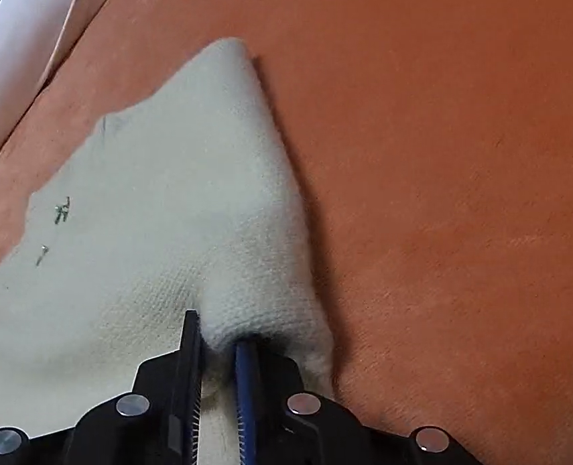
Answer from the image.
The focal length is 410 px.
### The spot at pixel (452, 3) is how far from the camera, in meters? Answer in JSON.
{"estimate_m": 0.140}

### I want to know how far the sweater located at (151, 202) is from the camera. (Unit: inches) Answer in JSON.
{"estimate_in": 7.0}

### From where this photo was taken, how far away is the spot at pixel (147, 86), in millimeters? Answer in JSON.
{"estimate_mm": 277}

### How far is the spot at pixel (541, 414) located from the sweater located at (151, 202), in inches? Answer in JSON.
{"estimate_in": 6.6}

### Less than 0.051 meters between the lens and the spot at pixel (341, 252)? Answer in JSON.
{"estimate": false}

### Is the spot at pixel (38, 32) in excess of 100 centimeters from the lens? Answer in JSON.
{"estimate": false}

